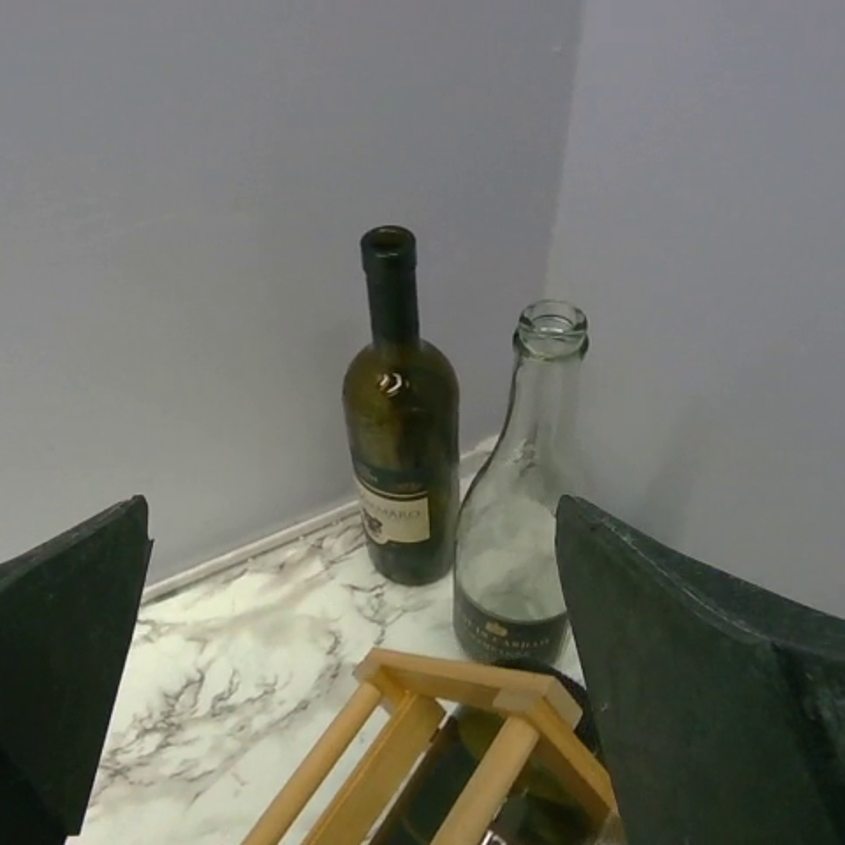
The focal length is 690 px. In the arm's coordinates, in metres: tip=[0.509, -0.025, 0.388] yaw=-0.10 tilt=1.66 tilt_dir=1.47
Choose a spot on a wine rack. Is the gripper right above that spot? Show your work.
Wine rack: at (463, 676)
Going straight down, the gripper lands at: (412, 817)
Gap right in the image ≈ 0.026 m
Gap up in the image ≈ 0.038 m
Image right, in the arm's axes = (cos(yaw), sin(yaw)) = (cos(-0.10), sin(-0.10)) = (0.995, -0.100)
Image up, in the arm's axes = (-sin(yaw), cos(yaw)) = (0.100, 0.995)
Move = gap right × image right + gap up × image up = 0.026 × (0.995, -0.100) + 0.038 × (0.100, 0.995) = (0.030, 0.035) m
New position = tip + move = (0.509, -0.025) + (0.030, 0.035) = (0.539, 0.010) m
Distance to move = √(0.030² + 0.035²) = 0.046 m
Lined up (within 0.02 m)? 0.046 ≥ 0.02, so no
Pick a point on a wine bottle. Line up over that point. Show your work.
Wine bottle: at (402, 449)
Going straight down, the gripper lands at: (412, 817)
Gap right in the image ≈ 0.001 m
Gap up in the image ≈ 0.207 m
Image right, in the arm's axes = (cos(yaw), sin(yaw)) = (cos(-0.10), sin(-0.10)) = (0.995, -0.100)
Image up, in the arm's axes = (-sin(yaw), cos(yaw)) = (0.100, 0.995)
Move = gap right × image right + gap up × image up = 0.001 × (0.995, -0.100) + 0.207 × (0.100, 0.995) = (0.022, 0.206) m
New position = tip + move = (0.509, -0.025) + (0.022, 0.206) = (0.531, 0.181) m
Distance to move = √(0.022² + 0.206²) = 0.207 m
Already lined up (within 0.02 m)? 0.207 ≥ 0.02, so no
